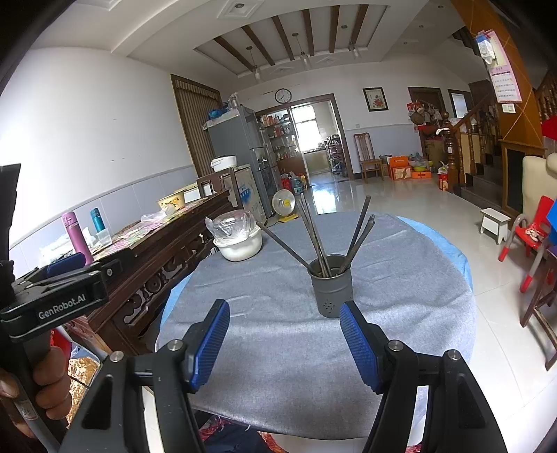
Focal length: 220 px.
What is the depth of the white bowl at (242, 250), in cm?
75.5
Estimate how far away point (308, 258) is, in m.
0.631
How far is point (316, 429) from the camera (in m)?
0.200
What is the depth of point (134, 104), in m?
1.462
